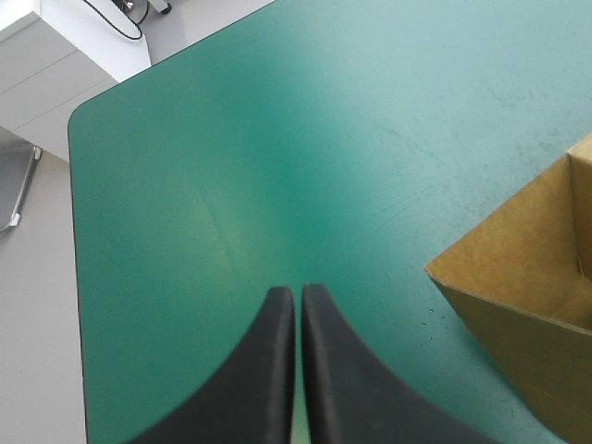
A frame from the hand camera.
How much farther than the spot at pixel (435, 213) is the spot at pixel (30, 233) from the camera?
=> The spot at pixel (30, 233) sits 119.3 centimeters further back.
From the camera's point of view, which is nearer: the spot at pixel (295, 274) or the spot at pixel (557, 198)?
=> The spot at pixel (557, 198) is closest.
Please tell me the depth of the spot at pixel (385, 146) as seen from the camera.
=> 46.0 centimeters or so.
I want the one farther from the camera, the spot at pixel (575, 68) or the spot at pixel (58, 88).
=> The spot at pixel (58, 88) is further.
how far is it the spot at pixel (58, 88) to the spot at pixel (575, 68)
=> Roughly 145.5 centimeters.
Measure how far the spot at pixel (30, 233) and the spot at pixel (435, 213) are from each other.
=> Roughly 158.8 centimeters in a straight line.
